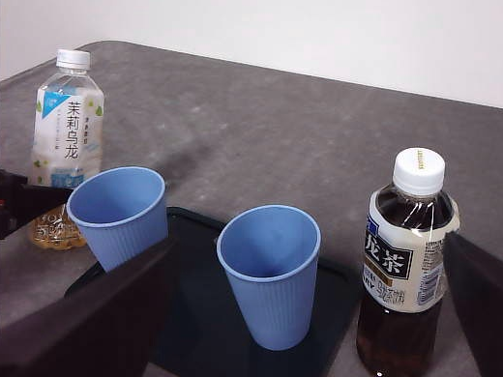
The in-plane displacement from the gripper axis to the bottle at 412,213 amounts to 6.3 cm right and 6.8 cm down.
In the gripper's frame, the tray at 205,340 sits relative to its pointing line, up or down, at 23.5 cm down.
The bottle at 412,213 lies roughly 16.4 cm from the fingertips.
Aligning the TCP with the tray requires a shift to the left.
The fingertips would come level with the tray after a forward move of 19.8 cm.
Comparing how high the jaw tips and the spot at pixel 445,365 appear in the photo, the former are higher.
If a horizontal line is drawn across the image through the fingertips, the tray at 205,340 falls below it.
